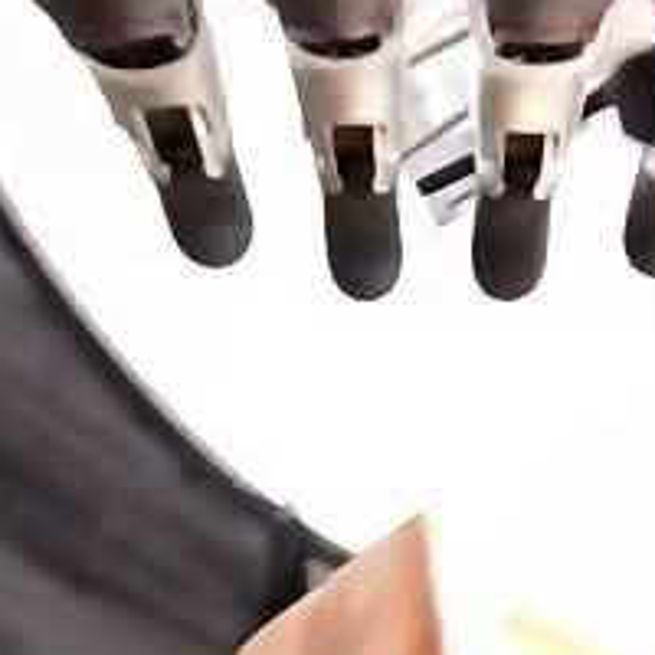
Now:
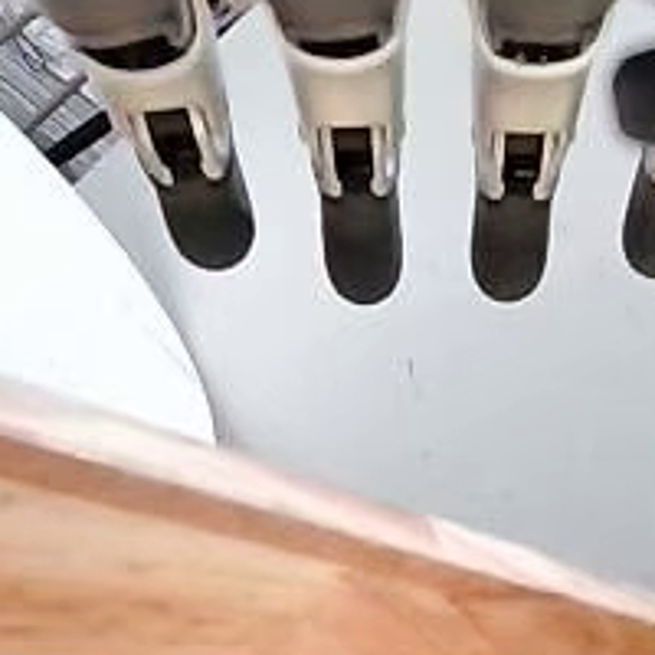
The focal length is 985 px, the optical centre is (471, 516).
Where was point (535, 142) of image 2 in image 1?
on the gripper
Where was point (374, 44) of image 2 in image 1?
on the gripper
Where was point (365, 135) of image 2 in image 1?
on the gripper
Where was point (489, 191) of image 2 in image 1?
on the gripper
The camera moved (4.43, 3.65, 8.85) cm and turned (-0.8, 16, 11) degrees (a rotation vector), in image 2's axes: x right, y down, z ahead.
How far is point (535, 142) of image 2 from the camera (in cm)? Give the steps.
In image 1: it moves with the camera, so can't triangulate
Depth ≈ 16.5 cm
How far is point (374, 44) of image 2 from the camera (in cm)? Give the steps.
In image 1: it moves with the camera, so can't triangulate
Depth ≈ 14.5 cm
